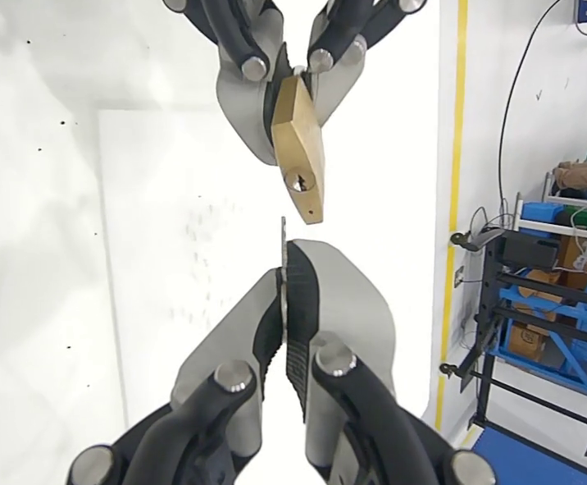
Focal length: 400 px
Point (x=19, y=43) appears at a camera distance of 20 cm.
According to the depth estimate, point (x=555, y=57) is 290 cm from the camera.
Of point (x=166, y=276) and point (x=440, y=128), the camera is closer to point (x=166, y=276).
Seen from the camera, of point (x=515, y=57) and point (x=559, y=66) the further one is point (x=559, y=66).
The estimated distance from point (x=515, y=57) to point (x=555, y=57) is 79 cm.
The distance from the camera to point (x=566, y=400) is 285 cm.
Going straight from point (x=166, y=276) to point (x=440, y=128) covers 196 cm.
